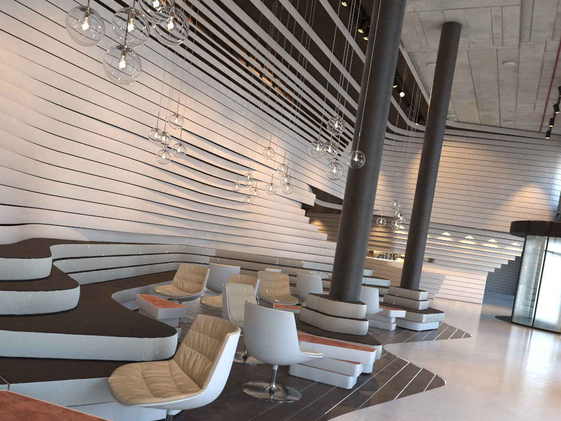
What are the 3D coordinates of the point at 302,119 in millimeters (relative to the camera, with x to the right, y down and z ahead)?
(532, -2236, 12383)

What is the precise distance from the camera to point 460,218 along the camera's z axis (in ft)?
56.4

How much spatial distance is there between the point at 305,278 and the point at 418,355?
272 cm

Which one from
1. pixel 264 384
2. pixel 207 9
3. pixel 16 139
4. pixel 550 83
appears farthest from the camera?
pixel 550 83

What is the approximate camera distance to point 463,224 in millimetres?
17161

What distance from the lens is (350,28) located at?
1084 cm

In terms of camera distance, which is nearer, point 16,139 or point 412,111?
point 16,139

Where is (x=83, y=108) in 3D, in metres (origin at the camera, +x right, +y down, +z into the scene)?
(-2.50, -1.28, 6.34)

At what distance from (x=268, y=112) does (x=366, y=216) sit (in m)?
5.57

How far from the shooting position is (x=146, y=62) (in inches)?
288

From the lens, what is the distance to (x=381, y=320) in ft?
28.3

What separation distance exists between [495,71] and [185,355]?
11845 mm

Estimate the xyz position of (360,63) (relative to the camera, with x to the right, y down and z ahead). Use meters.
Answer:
(1.92, -3.50, 12.17)

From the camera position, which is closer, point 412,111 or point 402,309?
point 402,309

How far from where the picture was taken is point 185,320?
6.66m

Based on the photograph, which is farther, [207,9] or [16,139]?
[207,9]

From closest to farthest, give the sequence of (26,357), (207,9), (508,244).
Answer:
(26,357) < (207,9) < (508,244)

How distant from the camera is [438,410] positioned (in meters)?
4.24

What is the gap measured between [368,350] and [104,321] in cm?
255

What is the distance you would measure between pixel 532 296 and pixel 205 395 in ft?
39.9

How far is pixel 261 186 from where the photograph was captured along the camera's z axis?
1089cm

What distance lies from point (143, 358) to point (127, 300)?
3.47 meters

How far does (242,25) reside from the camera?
31.8ft
